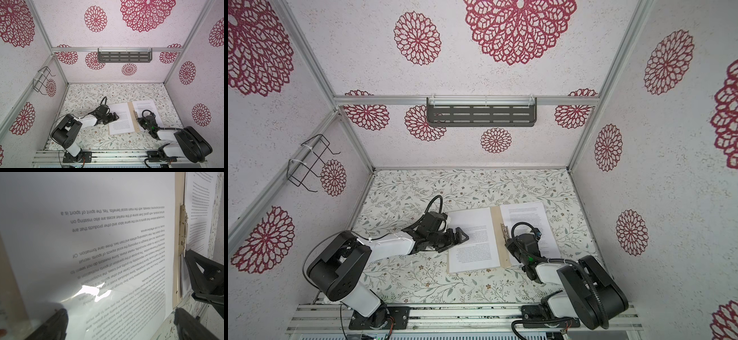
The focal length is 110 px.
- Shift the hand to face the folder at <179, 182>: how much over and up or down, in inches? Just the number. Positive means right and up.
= [+4.0, +3.7]
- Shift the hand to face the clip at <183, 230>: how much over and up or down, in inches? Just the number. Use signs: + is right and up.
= [+4.8, +0.7]
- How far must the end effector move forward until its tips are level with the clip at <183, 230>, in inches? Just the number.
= 6.0
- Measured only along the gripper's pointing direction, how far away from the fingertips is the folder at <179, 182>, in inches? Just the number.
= 6.3
